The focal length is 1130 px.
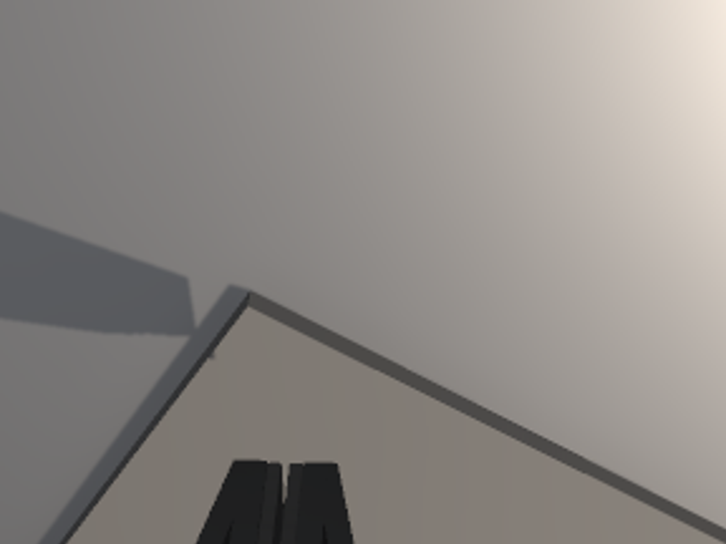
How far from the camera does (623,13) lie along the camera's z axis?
4.26 inches

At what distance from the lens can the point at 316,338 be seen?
131 millimetres

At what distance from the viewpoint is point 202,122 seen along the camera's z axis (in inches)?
4.62

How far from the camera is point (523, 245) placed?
12.5 cm

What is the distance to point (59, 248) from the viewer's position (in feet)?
0.42

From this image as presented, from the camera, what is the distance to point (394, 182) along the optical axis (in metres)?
0.12

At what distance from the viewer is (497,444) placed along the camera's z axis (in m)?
0.14
